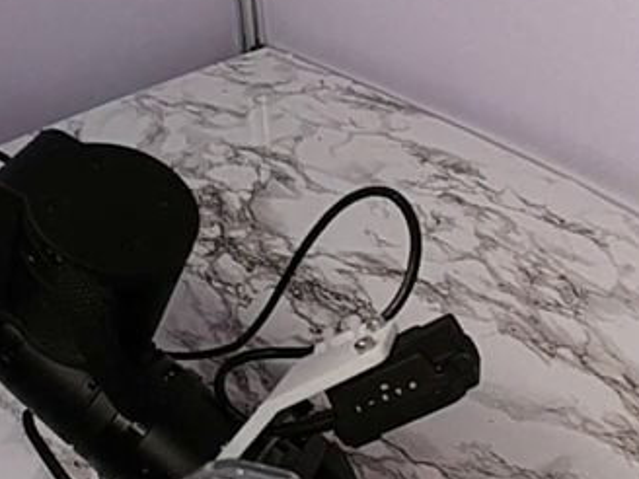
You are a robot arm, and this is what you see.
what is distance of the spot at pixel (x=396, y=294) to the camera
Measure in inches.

around 18.9 inches

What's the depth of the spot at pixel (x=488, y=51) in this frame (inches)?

around 27.6 inches

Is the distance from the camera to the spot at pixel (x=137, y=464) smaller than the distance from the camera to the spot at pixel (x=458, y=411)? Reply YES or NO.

YES

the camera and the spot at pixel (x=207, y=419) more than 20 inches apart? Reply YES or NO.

NO

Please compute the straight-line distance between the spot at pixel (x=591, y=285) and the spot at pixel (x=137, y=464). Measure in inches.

around 16.0 inches

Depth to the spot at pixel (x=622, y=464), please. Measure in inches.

around 15.0 inches

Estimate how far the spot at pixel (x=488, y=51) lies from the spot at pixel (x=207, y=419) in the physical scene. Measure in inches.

around 22.6 inches

